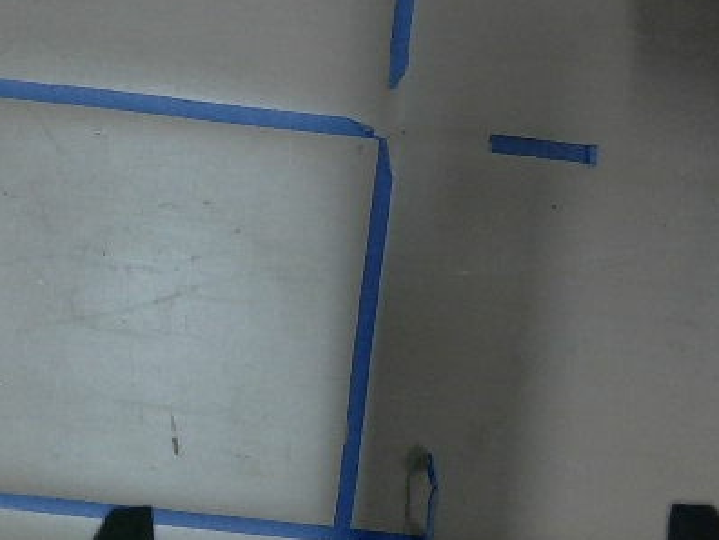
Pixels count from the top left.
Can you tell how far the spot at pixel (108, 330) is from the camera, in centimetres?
48 cm
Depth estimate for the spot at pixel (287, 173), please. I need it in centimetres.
47 cm
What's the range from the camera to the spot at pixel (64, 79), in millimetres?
454 mm
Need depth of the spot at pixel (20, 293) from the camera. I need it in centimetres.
48 cm
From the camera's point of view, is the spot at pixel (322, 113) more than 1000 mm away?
no
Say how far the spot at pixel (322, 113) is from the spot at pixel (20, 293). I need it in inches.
8 in
